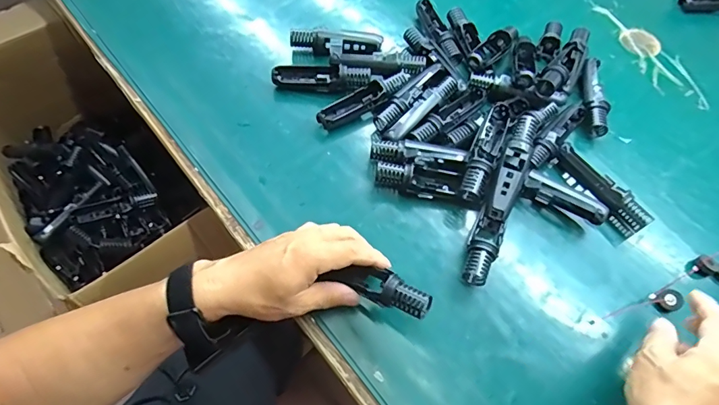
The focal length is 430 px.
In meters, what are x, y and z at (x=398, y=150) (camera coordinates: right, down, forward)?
(0.044, -0.058, 0.473)

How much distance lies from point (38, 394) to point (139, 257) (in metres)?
0.264

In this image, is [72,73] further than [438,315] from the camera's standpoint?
Yes

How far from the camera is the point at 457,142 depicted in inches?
19.20

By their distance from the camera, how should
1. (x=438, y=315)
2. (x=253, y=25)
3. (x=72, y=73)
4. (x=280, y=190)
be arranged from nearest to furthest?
(x=438, y=315)
(x=280, y=190)
(x=253, y=25)
(x=72, y=73)

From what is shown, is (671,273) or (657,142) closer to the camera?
(671,273)

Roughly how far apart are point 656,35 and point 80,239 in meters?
0.898

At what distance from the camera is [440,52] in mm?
552

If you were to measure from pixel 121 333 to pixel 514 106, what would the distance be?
48.0cm

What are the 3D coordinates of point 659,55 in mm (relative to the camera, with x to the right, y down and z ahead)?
(426, -209, 607)

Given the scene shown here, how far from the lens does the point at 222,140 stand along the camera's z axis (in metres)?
0.506

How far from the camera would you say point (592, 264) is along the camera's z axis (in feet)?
1.465

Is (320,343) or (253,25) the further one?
(253,25)

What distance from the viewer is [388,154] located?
478mm

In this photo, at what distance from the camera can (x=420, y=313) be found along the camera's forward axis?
36.8 cm

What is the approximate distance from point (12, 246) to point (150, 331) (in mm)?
373

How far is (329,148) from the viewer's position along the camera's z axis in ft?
1.653

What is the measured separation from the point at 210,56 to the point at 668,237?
0.595m

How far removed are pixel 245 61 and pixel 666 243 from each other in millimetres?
541

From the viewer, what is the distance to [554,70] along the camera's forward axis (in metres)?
0.514

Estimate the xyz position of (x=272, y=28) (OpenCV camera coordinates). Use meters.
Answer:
(-0.121, -0.244, 0.596)

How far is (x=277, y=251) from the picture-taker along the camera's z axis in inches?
14.48

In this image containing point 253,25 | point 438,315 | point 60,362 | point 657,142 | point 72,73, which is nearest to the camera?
point 60,362
